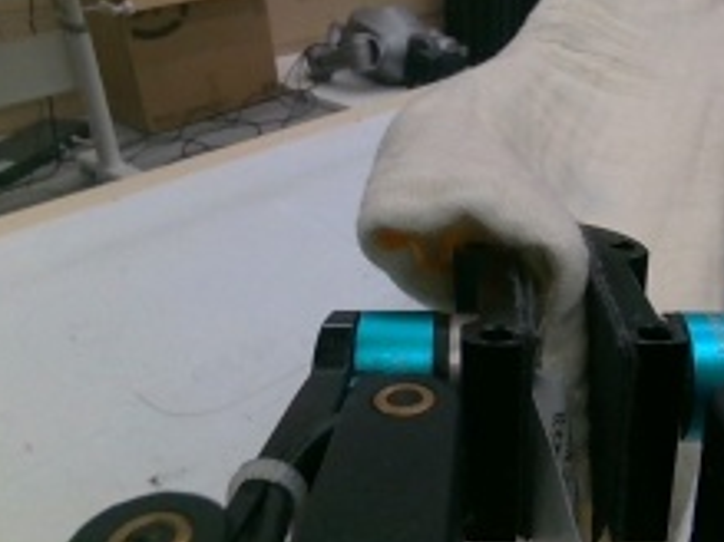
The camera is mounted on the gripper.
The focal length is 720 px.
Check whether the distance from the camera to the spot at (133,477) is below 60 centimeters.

yes

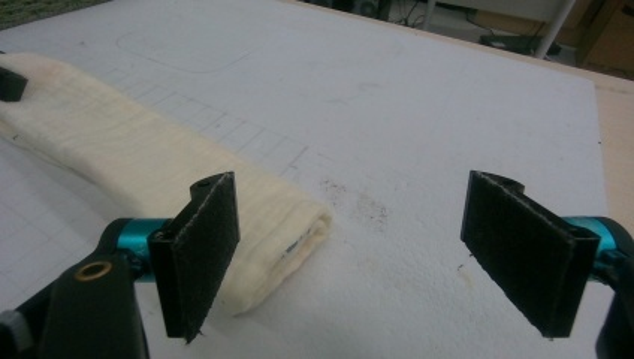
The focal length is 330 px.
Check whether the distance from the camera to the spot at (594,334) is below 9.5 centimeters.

no

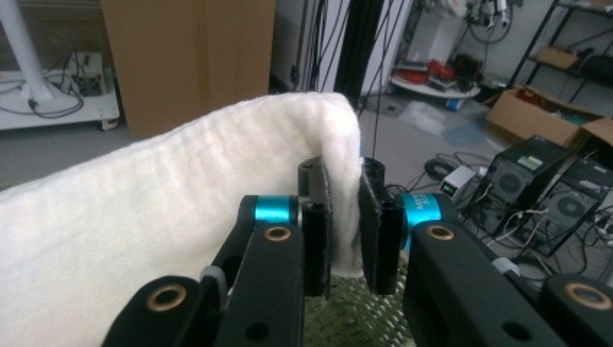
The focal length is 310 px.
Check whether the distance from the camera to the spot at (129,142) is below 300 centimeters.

yes

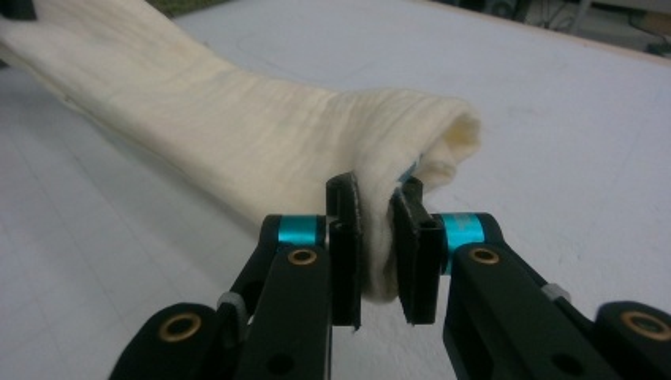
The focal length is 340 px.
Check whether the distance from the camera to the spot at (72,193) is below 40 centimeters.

yes

